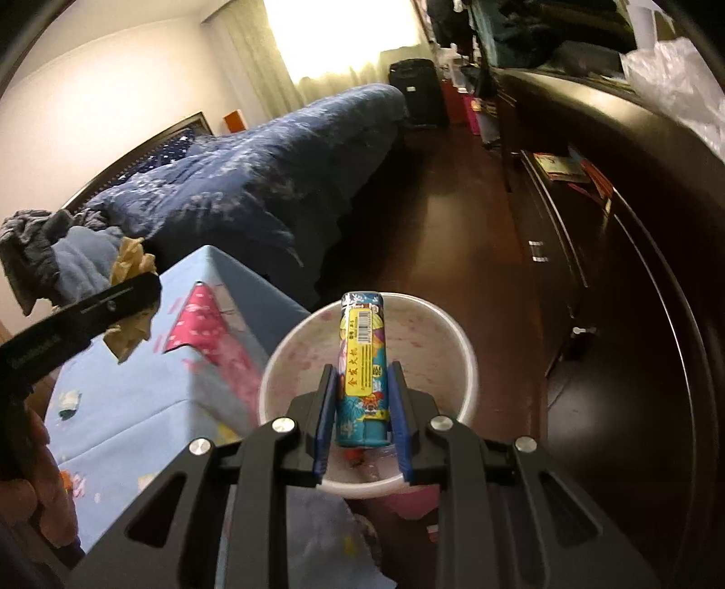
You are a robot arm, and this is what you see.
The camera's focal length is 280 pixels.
Along the viewing axis, the spot at column 502, row 315 lies beyond the colourful tube-shaped wrapper at column 363, row 363 by 61.0 centimeters.
Measured from the camera, the paper wad at column 129, row 258 is 11.3 centimeters away.
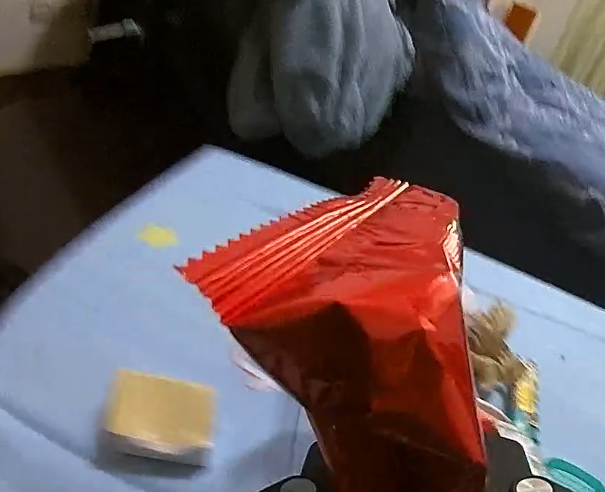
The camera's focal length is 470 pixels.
Along the viewing axis, the spot at column 75, row 290 lies beyond the red foil snack bag at column 360, row 336 by 22.4 centimeters.
Measured from the camera, the cream block at column 159, row 416 is 20.8 centimeters away.
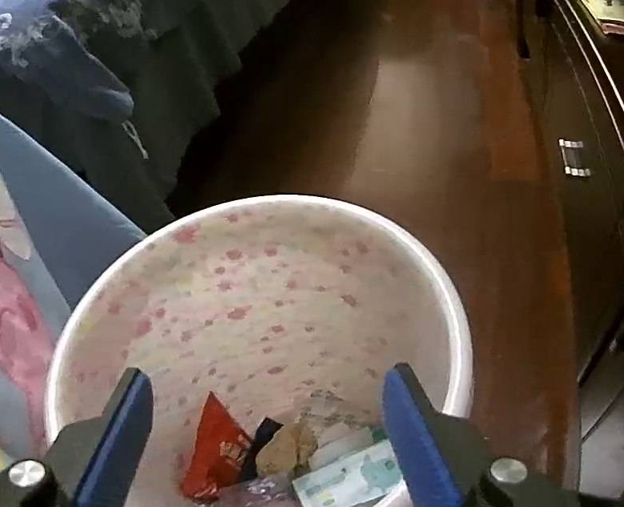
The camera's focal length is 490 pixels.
Measured from the camera, the green-white tissue pack at column 349, row 479 is 36.0 centimeters away.
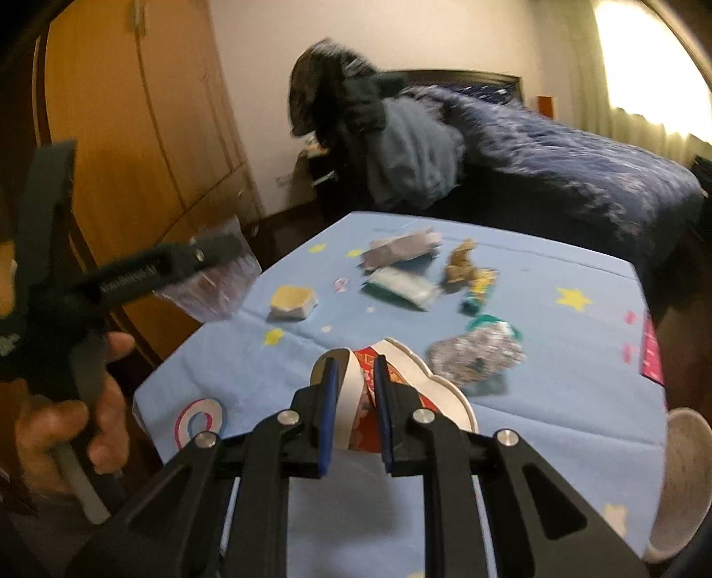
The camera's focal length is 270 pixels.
Measured from the camera, the yellow-green wrapper at column 481, row 289 is 28.7 centimeters away.
